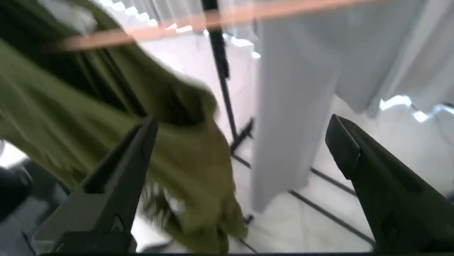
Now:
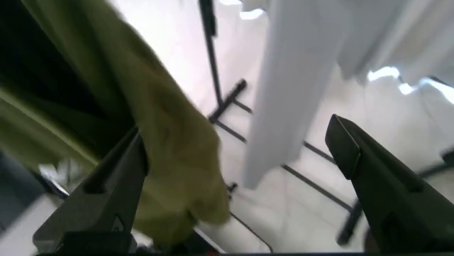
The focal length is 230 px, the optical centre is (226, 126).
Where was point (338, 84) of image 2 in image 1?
[349, 114]
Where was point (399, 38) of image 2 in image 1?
[405, 69]
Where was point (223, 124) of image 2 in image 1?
[238, 156]
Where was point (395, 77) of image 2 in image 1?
[408, 105]
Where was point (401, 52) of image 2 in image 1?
[410, 82]
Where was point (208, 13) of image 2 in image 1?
[221, 60]
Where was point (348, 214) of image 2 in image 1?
[371, 248]
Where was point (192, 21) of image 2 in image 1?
[208, 62]
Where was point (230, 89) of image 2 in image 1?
[243, 124]
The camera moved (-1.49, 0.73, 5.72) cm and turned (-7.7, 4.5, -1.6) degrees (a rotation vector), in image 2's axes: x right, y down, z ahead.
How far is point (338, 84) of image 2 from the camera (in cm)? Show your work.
In image 1: (349, 114)
Lens distortion: small
Without the rotation = (349, 114) rotated by (7.7, -4.5, 1.6) degrees = (329, 87)
Shift in x = 329 − 338 = -9 px, too small to triangulate
Depth ≈ 117.8 cm
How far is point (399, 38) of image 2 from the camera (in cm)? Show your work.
In image 1: (405, 69)
Lens distortion: small
Without the rotation = (405, 69) rotated by (7.7, -4.5, 1.6) degrees = (386, 44)
Shift in x = 386 − 399 = -13 px
Pixels from centre = 386 − 226 = 160 px
Depth = (focal length × move right − pixels from centre × move ahead) / shift = (230 × (-1.49) − 160 × 5.72) / (-13) = (-342.7 − 915.2) / (-13) = -1257.9 / (-13) = 96.8 cm
